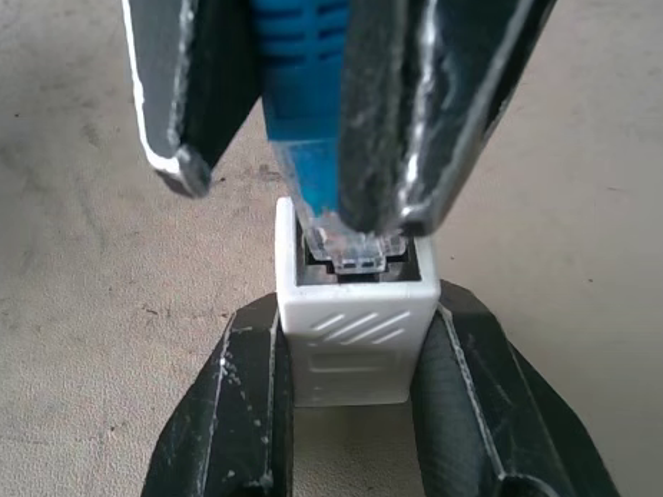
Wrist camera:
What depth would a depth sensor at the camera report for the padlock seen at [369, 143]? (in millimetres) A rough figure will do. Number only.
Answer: not in frame
